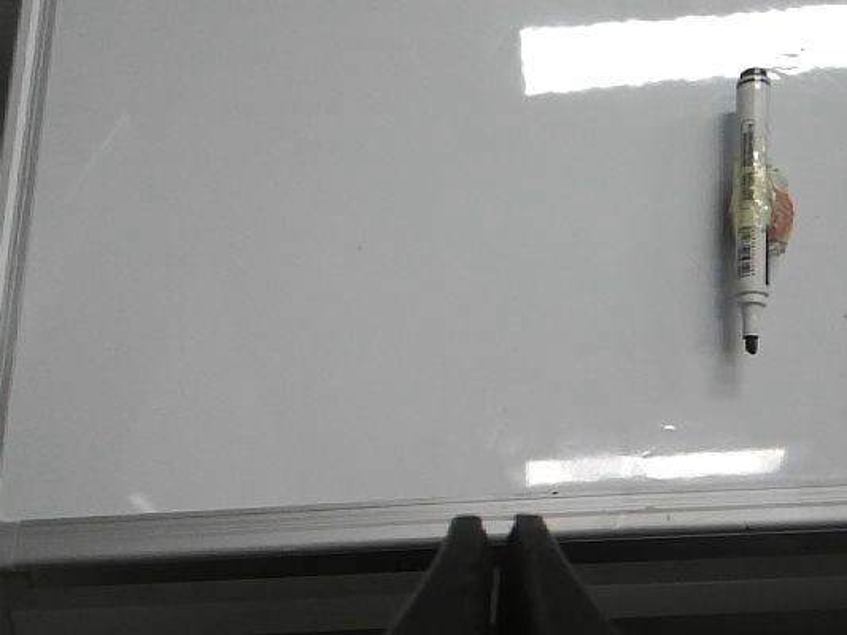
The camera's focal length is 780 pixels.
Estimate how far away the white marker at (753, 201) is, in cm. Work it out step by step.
Actual span ≈ 13.4 cm
Endpoints: (753, 69), (753, 353)
Span in the image = 353 - 69 = 284 px
Distance = focal length · actual span / span in the image = 780 · 13.4 / 284 = 36.8 cm
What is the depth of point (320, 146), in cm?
38.2
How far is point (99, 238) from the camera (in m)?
0.367
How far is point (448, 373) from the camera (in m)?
0.355
